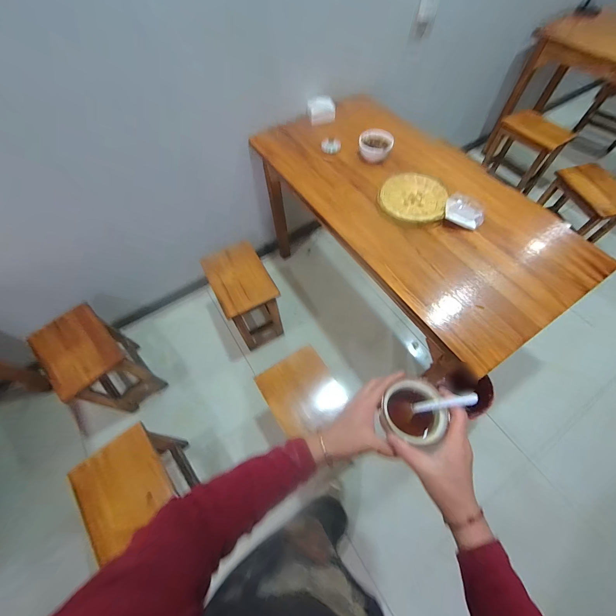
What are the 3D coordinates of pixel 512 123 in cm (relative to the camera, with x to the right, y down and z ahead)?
(121.9, -110.1, 171.6)

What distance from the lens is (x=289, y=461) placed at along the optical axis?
1.268ft

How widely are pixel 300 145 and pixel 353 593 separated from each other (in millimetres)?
1380

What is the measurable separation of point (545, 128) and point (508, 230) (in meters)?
1.339

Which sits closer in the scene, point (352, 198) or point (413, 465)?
point (413, 465)

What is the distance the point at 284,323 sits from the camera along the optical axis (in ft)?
5.040

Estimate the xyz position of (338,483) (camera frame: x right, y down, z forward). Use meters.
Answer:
(0.126, 0.734, 1.200)

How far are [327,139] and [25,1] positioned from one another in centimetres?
84.8

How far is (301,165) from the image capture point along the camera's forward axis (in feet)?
3.510

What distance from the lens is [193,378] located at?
1.480 meters

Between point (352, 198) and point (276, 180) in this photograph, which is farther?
point (276, 180)

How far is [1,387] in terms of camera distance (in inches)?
56.20

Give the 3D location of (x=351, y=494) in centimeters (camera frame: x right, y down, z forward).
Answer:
(17.7, 76.3, 118.0)

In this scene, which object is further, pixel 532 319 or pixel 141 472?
pixel 141 472

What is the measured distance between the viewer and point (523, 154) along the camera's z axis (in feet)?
6.009

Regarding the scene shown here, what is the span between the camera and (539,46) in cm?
167.4

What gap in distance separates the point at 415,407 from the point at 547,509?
4.361 ft

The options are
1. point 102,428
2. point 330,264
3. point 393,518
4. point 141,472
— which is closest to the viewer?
point 141,472

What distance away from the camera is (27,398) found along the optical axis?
1.463 m

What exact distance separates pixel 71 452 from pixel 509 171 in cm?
315.3

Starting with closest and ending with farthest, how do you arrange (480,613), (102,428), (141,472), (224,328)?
(480,613)
(141,472)
(102,428)
(224,328)

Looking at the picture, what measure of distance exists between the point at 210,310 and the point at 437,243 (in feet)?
4.017

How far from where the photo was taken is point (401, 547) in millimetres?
1053
